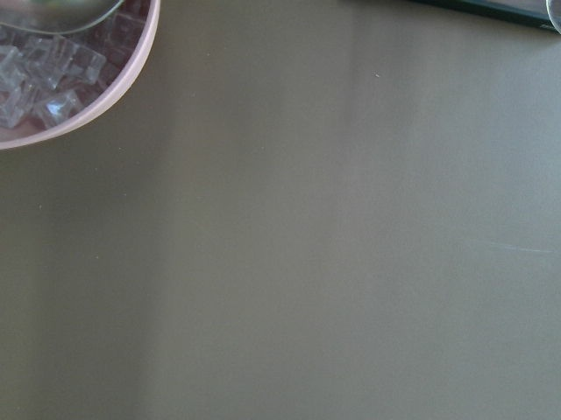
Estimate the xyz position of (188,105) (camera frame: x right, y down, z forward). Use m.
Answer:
(-0.073, -0.081, 0.317)

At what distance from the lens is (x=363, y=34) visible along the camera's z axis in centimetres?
32.5

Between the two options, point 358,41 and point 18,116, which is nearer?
point 18,116

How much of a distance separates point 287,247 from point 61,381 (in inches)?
8.33

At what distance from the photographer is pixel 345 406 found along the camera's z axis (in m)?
0.35

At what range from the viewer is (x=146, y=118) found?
1.032 feet

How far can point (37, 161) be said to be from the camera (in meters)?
0.31

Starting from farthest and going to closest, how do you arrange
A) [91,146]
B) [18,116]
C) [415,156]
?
1. [415,156]
2. [91,146]
3. [18,116]

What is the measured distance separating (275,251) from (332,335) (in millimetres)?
87

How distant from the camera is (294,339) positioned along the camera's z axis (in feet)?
1.12

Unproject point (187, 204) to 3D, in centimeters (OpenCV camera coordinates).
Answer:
(-7.5, -0.3, 32.3)

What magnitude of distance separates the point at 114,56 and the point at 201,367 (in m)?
0.24

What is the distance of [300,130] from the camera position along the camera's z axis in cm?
32.7

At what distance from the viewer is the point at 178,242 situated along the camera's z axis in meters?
0.33

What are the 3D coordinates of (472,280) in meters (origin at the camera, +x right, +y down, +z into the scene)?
(0.166, 0.062, 0.351)

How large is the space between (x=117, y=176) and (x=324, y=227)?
6.67 inches

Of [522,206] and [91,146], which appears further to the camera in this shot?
[522,206]

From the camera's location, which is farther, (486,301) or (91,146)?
(486,301)

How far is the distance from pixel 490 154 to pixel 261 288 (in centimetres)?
22.3

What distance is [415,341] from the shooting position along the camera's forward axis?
13.80 inches

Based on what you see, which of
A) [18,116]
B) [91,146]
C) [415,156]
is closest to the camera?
[18,116]

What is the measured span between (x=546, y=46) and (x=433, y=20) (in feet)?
0.33

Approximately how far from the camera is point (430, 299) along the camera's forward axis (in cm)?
34.9
